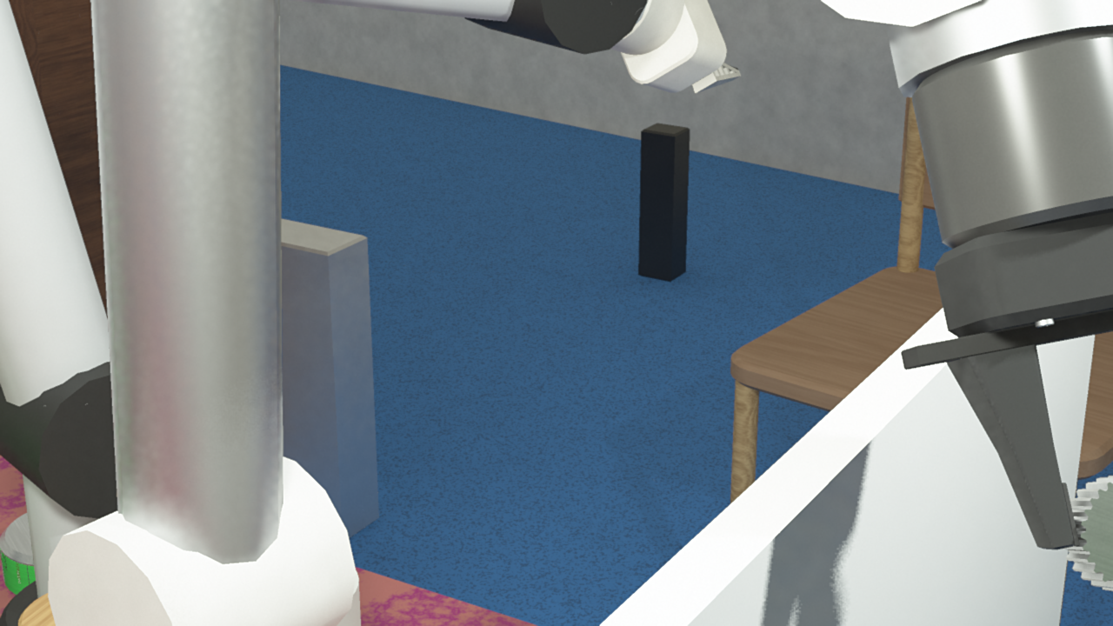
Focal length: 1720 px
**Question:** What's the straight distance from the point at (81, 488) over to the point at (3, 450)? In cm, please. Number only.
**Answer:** 6.2

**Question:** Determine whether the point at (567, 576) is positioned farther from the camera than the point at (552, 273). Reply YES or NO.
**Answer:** NO.

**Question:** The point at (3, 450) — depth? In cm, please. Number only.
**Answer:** 98.1

